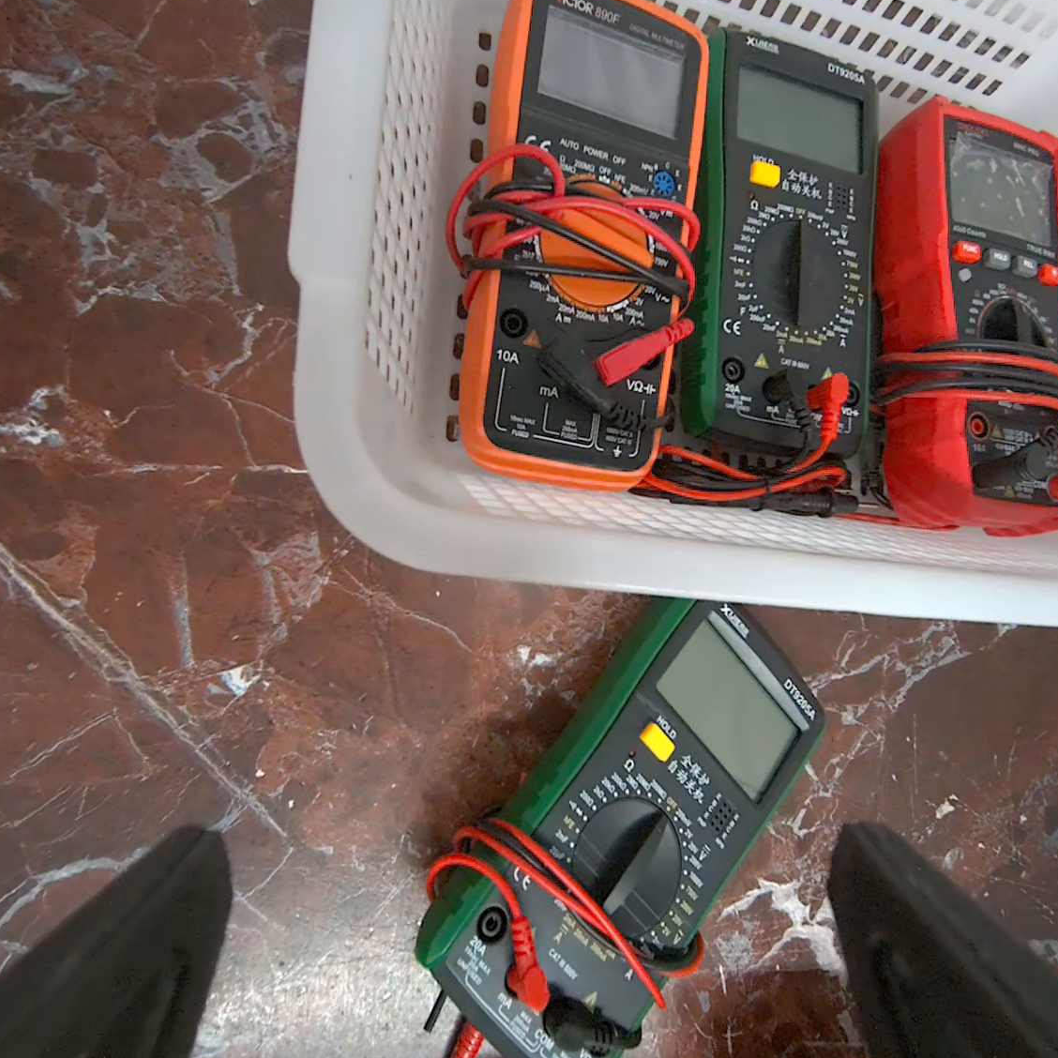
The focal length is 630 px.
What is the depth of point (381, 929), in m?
0.237
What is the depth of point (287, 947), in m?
0.228
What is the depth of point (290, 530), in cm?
24.0
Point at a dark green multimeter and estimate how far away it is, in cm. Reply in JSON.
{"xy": [654, 794], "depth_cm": 23.3}
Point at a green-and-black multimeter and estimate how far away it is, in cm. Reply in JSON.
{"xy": [785, 313], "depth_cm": 26.1}
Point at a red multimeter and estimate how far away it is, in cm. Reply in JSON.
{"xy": [985, 403], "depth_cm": 25.6}
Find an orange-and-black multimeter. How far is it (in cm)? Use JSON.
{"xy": [597, 60], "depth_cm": 23.3}
